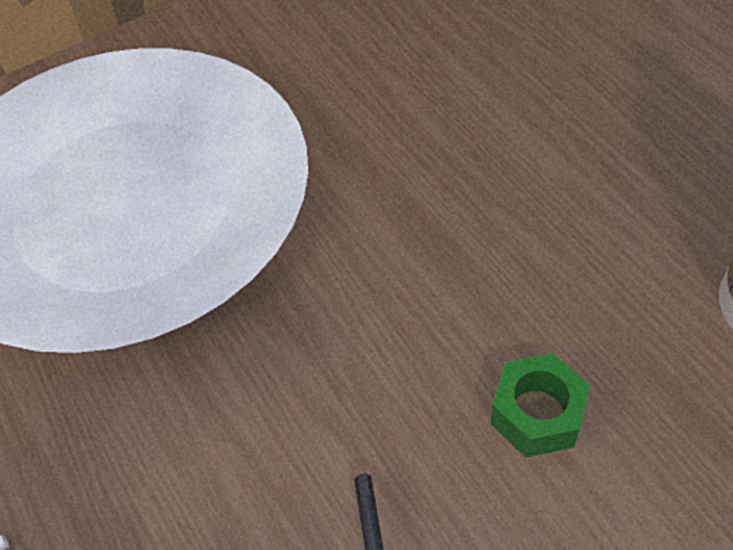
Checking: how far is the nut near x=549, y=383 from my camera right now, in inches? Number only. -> 15.2
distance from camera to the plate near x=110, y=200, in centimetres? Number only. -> 47.6
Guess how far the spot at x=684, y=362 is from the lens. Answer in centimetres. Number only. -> 39.9
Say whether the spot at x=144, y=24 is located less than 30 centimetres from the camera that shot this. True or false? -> False
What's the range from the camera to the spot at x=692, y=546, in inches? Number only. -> 13.8
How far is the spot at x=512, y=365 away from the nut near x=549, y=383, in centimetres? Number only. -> 2.0
